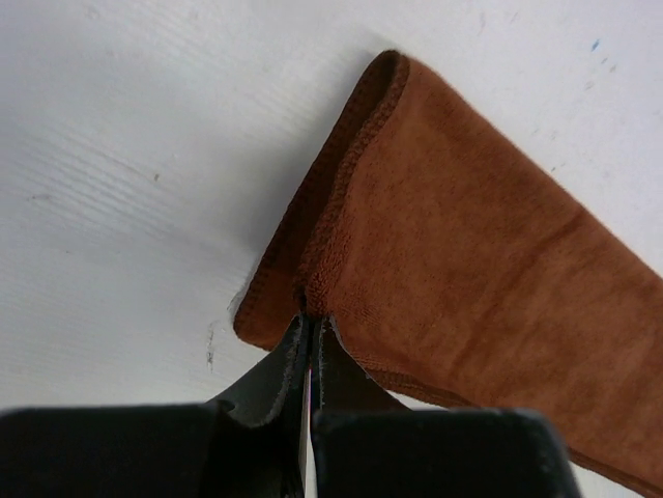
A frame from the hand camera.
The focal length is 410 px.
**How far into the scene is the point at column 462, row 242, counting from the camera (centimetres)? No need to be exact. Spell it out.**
twenty-one centimetres

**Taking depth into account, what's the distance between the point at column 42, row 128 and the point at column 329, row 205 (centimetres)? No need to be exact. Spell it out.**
eleven centimetres

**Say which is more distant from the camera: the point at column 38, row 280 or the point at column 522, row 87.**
the point at column 522, row 87

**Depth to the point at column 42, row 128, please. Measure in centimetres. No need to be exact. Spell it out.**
fifteen centimetres

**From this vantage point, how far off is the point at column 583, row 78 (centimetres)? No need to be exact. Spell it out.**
twenty-one centimetres

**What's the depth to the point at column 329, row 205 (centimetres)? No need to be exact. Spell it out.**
seventeen centimetres

